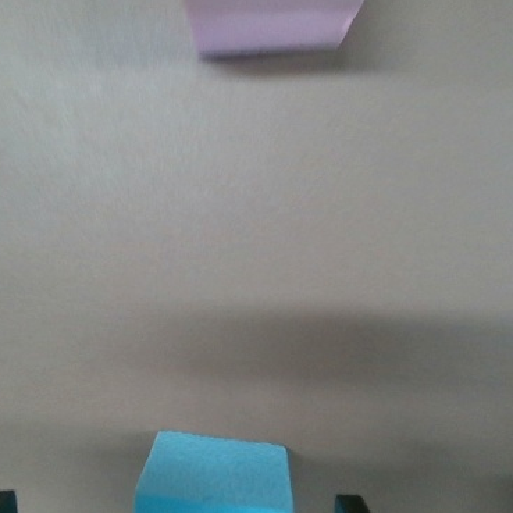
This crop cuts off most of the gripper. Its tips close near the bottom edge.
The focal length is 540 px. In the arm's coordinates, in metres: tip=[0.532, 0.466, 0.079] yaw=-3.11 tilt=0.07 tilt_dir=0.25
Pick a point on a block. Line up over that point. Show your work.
Block: at (214, 497)
Where the gripper would land: (204, 414)
Error right in the image ≈ 0.008 m
Error up in the image ≈ -0.016 m
Image right, in the arm's axes = (cos(yaw), sin(yaw)) = (cos(-3.11), sin(-3.11)) = (-1.000, -0.032)
Image up, in the arm's axes = (-sin(yaw), cos(yaw)) = (0.032, -1.000)
Move = error right * image right + error up * image up = 0.008 * (-1.000, -0.032) + (-0.016) * (0.032, -1.000) = (-0.009, 0.016) m
New position = tip + move = (0.532, 0.466) + (-0.009, 0.016) = (0.523, 0.482) m
Length of the move = sqrt((-0.009)^2 + 0.016^2) = 0.018 m
Already lined up (within 0.02 m)? 0.018 < 0.02, so yes
